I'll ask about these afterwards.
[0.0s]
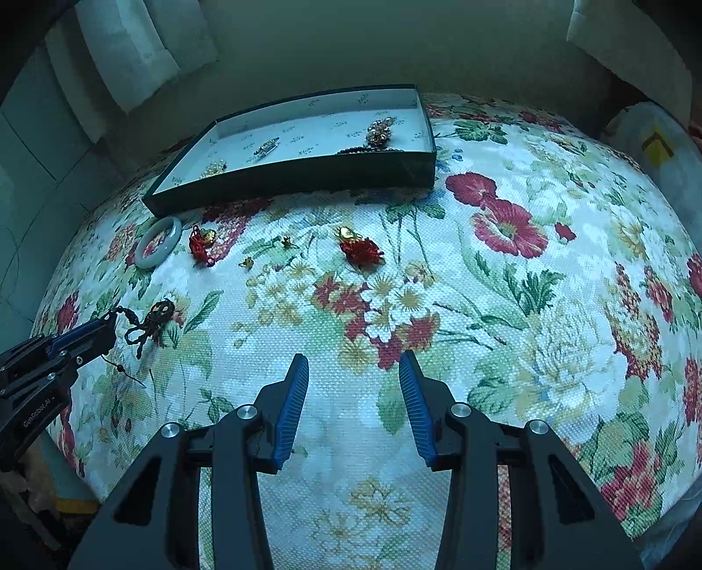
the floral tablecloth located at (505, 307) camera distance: 0.15 m.
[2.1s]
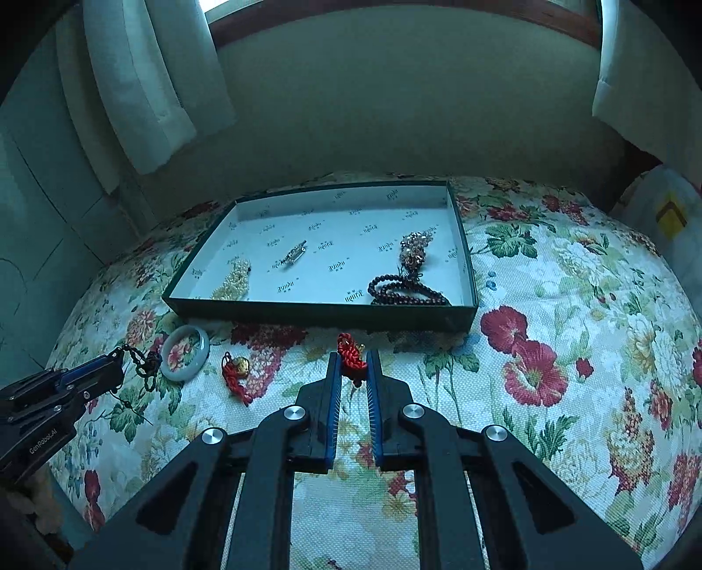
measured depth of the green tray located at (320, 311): 0.22 m.
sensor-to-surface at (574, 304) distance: 0.21 m.
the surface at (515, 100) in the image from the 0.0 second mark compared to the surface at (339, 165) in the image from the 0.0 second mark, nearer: The surface at (339, 165) in the image from the 0.0 second mark.
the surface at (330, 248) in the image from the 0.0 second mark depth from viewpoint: 0.19 m.
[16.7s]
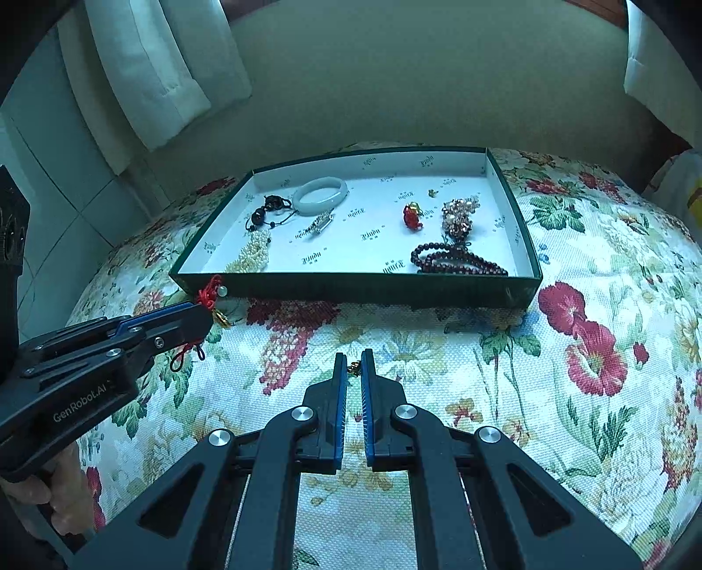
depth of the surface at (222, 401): 0.18 m.
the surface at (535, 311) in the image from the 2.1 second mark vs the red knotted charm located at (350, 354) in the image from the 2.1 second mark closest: The red knotted charm located at (350, 354) in the image from the 2.1 second mark.
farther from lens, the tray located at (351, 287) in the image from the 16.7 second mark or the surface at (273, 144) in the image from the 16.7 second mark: The surface at (273, 144) in the image from the 16.7 second mark.
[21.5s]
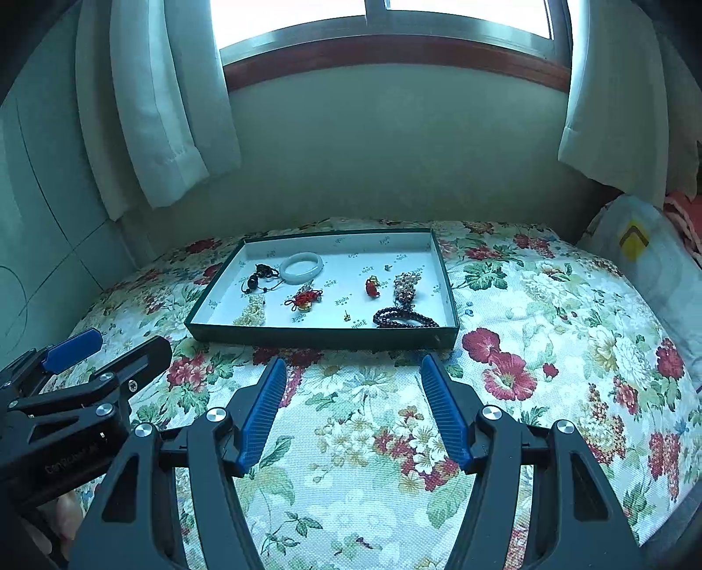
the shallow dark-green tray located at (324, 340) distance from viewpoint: 0.28 m.
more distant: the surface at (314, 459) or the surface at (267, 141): The surface at (267, 141).
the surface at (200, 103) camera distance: 0.36 m.
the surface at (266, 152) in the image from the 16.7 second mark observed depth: 0.49 m.
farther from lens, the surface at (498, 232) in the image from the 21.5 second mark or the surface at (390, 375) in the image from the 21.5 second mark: The surface at (498, 232) in the image from the 21.5 second mark.
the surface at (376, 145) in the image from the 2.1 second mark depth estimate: 0.46 m.
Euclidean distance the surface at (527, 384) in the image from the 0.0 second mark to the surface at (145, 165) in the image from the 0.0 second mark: 0.84 m.
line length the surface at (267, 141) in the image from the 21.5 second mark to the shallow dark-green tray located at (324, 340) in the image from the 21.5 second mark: 0.46 m.
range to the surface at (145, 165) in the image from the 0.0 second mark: 0.49 m.
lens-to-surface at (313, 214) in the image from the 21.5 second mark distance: 0.60 m.
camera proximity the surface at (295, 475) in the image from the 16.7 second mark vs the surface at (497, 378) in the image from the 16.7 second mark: The surface at (295, 475) in the image from the 16.7 second mark.
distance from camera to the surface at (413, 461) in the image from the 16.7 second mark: 0.07 m.
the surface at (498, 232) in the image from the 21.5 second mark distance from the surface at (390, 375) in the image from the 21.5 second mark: 0.41 m.
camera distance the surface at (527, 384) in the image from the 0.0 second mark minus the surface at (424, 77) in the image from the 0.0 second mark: -0.27 m.
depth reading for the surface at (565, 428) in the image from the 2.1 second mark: 0.14 m.
